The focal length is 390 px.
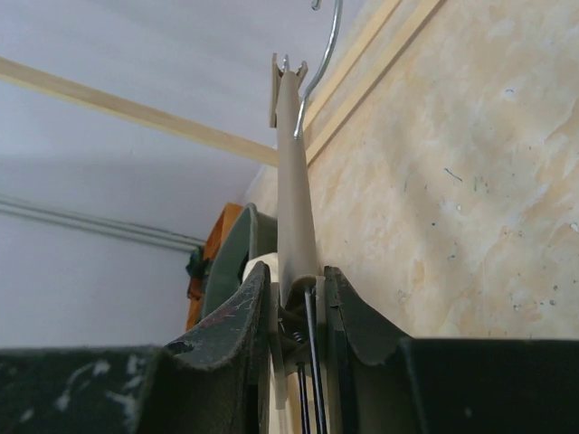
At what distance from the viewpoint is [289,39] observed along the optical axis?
59.8cm

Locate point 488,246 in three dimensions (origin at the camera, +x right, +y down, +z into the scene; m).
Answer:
(0.123, 0.018, 0.233)

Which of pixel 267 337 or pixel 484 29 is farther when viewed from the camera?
pixel 484 29

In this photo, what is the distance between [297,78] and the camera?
0.271m

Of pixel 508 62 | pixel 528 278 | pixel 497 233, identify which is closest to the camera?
pixel 528 278

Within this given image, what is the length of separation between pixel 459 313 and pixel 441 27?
25.4 cm

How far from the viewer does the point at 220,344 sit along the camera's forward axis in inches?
3.01

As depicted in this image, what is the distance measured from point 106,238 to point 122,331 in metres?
0.234

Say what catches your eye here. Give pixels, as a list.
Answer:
- beige hanger [297, 199]

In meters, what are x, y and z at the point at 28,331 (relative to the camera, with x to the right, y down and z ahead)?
(-0.523, 0.230, 0.813)

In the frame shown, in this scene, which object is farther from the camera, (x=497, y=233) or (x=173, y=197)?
(x=173, y=197)

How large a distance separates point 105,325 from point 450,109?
84.4 cm

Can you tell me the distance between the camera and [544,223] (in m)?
0.202

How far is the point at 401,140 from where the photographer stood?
1.172 feet

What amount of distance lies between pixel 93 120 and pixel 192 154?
0.182m

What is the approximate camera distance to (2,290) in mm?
832

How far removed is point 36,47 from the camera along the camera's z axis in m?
0.627

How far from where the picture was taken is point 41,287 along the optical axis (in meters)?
0.864
